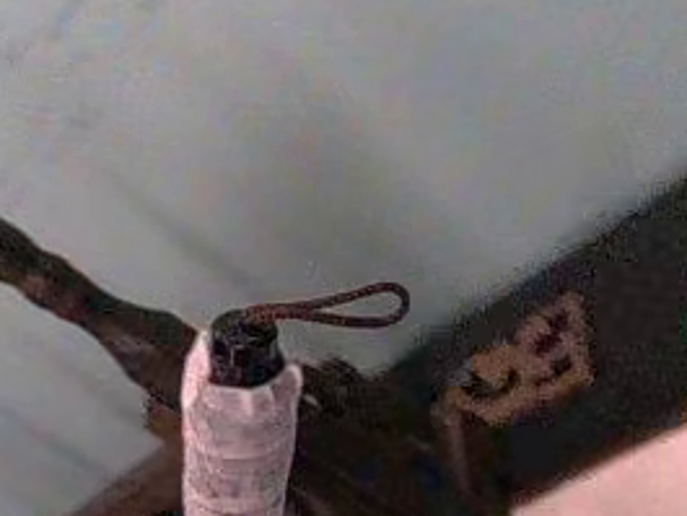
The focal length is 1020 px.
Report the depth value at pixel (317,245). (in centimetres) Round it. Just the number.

37

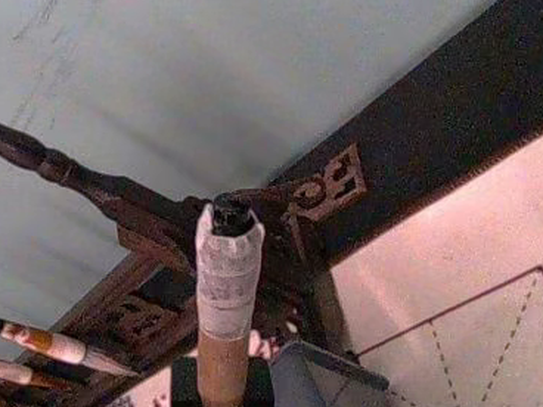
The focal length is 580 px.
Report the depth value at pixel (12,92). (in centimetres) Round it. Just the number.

32

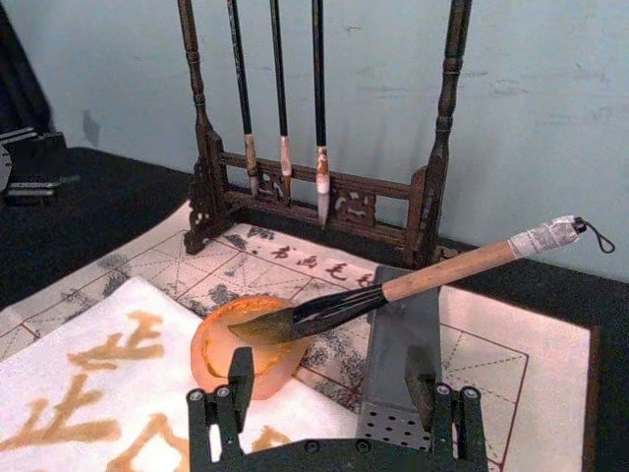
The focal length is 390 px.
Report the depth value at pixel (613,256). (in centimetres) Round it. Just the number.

37

